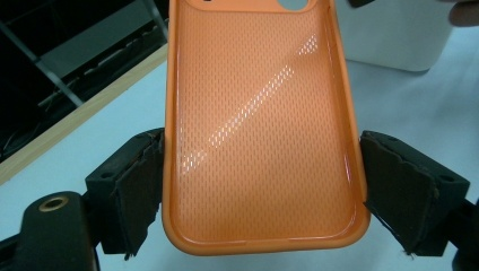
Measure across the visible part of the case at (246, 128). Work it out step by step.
Actual span ≈ 6.9 cm
Edges: (166, 128), (355, 128)
Apparent span = 355 - 166 = 189 px
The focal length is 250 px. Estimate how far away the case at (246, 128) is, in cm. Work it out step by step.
Depth = focal length * actual span / apparent span = 250 * 6.9 / 189 = 9.1 cm
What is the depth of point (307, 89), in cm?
10.0
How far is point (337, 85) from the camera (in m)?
0.098
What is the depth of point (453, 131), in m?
0.214
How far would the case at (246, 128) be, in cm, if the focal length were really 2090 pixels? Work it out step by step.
Depth = focal length * actual span / apparent span = 2090 * 6.9 / 189 = 76.3 cm
